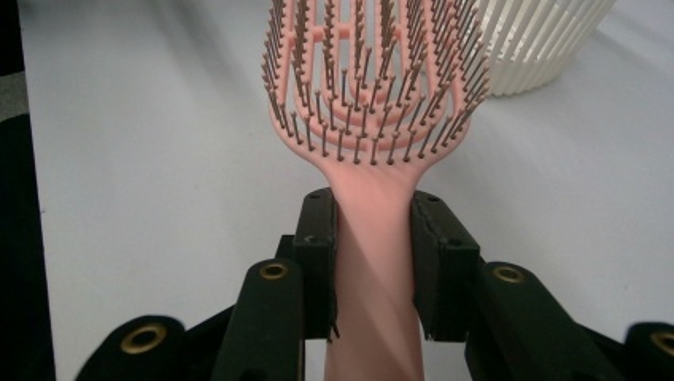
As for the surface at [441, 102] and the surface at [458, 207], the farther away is the surface at [458, 207].
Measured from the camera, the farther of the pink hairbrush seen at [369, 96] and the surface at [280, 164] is the surface at [280, 164].
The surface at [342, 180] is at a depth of 94 millimetres.
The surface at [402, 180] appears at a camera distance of 94 millimetres.
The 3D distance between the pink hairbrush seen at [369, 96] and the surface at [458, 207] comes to 123 millimetres.
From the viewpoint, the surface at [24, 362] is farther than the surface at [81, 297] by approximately 41 millimetres.
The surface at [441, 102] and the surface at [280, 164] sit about 136 millimetres from each other.
